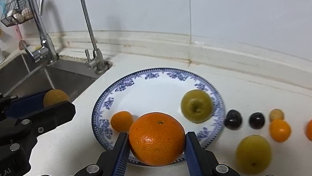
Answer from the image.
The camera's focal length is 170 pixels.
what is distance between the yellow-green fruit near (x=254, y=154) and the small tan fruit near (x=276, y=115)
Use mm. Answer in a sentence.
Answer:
It's about 104 millimetres.
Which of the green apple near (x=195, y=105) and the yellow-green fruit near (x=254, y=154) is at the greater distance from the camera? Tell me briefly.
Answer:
the green apple
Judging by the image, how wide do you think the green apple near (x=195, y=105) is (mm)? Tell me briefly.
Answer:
Something like 49 millimetres.
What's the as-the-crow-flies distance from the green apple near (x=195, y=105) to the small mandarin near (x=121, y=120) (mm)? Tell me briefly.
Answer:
Looks like 109 millimetres.
